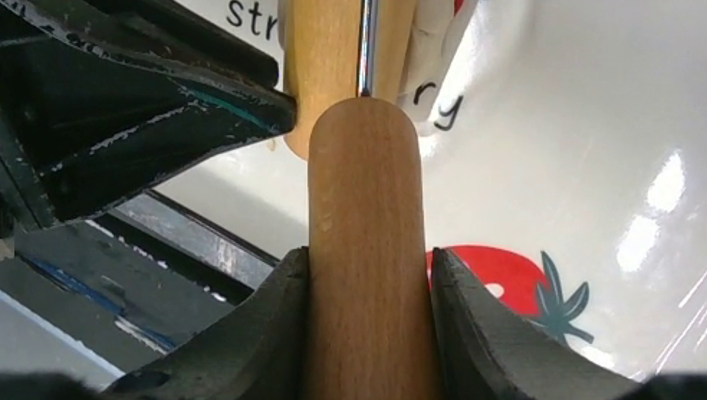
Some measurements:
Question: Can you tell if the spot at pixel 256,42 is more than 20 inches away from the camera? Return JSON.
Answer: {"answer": false}

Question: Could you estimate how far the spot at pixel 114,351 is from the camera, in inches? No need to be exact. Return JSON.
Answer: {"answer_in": 17}

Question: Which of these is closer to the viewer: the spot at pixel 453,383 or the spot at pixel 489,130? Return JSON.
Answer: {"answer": "spot at pixel 453,383"}

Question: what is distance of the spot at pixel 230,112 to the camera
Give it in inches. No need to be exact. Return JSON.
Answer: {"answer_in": 8}

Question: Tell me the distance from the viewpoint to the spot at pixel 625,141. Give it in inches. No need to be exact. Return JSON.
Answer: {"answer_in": 8}

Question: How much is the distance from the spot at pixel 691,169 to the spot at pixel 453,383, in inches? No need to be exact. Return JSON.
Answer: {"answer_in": 5}

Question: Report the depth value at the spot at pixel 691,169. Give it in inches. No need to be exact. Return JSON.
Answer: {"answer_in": 8}

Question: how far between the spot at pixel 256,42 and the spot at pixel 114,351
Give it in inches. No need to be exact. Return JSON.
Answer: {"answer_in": 11}

